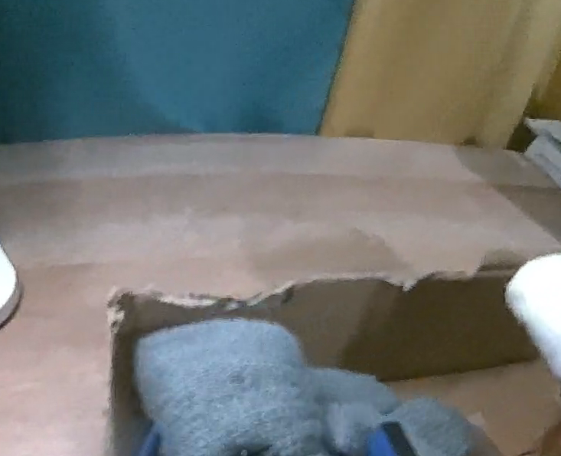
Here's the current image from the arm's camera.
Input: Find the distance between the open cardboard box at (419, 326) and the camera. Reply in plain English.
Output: The open cardboard box at (419, 326) sits about 0.195 meters away.
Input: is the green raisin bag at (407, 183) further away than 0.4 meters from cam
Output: I can't tell, because I don't see any green raisin bag.
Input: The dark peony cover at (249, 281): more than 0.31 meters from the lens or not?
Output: I can't spot any dark peony cover.
